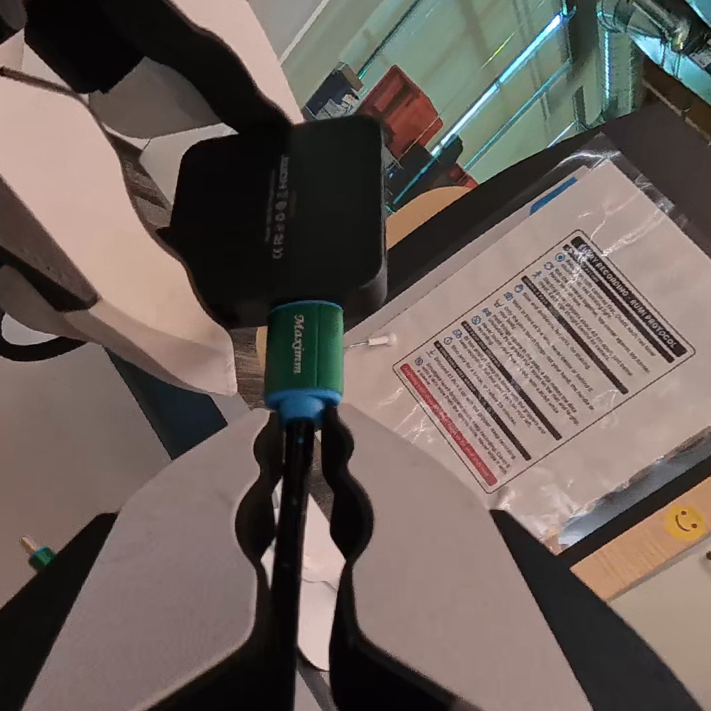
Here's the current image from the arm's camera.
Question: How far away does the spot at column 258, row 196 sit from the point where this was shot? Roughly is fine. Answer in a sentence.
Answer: The picture puts the spot at column 258, row 196 at a depth of 16 centimeters.

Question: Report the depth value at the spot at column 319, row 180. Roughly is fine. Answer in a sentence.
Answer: Measured from the camera, the spot at column 319, row 180 is 16 centimeters away.

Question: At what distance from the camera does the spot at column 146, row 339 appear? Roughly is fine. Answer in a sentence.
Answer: The camera is separated from the spot at column 146, row 339 by 13 centimeters.

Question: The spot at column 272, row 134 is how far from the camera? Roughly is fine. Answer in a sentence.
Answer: The camera is separated from the spot at column 272, row 134 by 18 centimeters.

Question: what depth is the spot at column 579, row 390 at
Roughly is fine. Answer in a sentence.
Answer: From where the picture was taken, the spot at column 579, row 390 is about 44 centimeters away.

